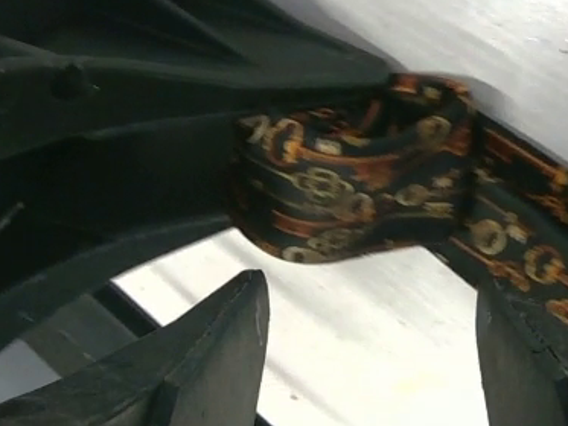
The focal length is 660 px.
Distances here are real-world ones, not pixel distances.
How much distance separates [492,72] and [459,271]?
2.42 inches

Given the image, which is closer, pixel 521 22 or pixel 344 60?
pixel 521 22

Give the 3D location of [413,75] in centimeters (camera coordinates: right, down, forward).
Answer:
(3.4, -3.6, 17.0)

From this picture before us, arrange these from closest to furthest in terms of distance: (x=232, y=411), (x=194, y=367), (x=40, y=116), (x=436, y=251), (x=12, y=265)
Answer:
(x=194, y=367) → (x=232, y=411) → (x=40, y=116) → (x=12, y=265) → (x=436, y=251)

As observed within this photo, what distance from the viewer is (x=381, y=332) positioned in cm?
24.2

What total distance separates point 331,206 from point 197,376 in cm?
7.4

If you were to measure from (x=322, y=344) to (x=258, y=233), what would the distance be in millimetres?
112

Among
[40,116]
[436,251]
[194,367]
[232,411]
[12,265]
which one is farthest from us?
[436,251]

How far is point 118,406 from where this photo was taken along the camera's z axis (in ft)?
0.252

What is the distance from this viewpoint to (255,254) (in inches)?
10.70

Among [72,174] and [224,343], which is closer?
[224,343]

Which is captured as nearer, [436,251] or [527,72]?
[527,72]

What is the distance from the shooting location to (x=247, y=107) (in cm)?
16.1

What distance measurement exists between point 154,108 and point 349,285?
113 mm

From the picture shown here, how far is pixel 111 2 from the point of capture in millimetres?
170

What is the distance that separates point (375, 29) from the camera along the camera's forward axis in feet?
0.587

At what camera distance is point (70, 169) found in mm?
187

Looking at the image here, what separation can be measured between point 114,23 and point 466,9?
8.7 cm

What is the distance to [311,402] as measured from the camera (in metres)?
0.299

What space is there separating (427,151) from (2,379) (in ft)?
1.530

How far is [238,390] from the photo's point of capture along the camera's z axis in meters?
0.121

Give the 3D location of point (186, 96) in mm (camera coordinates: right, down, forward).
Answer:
(-22, -27, 156)

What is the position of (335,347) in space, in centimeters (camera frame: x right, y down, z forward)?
(2.2, 5.4, 26.7)
